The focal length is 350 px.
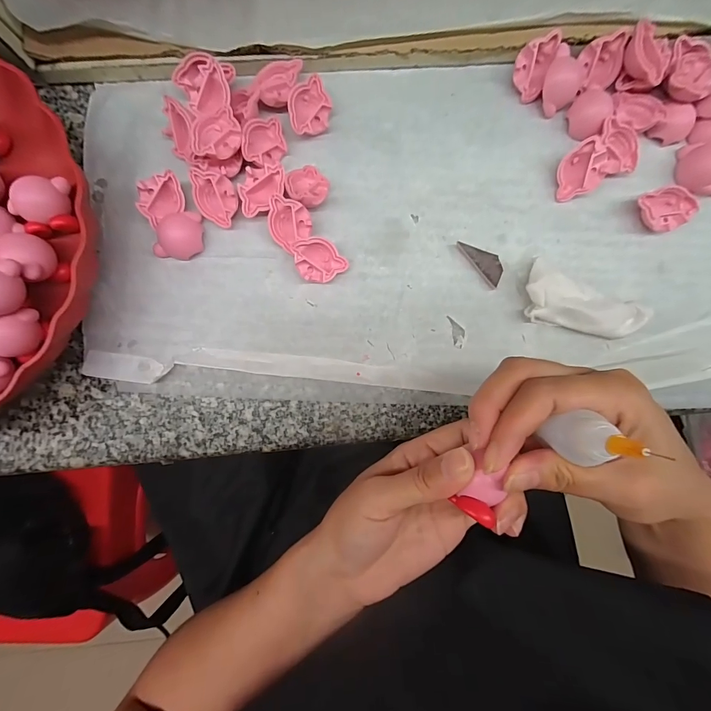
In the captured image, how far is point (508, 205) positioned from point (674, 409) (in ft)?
0.60

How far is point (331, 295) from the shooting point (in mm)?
240

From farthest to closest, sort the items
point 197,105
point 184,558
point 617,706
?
point 184,558 > point 197,105 > point 617,706

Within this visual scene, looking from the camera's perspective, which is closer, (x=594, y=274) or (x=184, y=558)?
(x=594, y=274)

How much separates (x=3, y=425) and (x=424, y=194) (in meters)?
0.33

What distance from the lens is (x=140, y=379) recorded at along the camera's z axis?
0.23 m

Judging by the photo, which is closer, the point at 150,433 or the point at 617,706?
the point at 617,706

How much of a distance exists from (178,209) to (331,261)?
0.345 ft

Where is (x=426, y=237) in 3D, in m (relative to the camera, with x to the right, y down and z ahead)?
(0.049, -0.081, 0.241)

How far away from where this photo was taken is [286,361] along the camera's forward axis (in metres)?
0.24

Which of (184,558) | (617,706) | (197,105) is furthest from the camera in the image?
(184,558)

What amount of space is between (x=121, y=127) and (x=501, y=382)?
290mm

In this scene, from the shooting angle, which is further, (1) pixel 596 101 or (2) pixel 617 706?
(1) pixel 596 101

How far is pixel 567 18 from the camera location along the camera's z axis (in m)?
0.22

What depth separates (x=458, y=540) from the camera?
0.20 m

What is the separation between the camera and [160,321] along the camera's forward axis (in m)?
0.24

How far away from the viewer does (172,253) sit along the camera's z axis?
0.763 feet

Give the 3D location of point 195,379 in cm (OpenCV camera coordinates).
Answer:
(-10.8, 1.7, 23.9)

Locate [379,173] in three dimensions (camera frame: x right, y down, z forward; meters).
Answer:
(0.017, -0.125, 0.243)

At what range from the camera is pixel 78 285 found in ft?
0.64

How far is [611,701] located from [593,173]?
290 millimetres

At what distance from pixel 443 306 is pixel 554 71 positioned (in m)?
0.17

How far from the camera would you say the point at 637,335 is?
0.24 meters
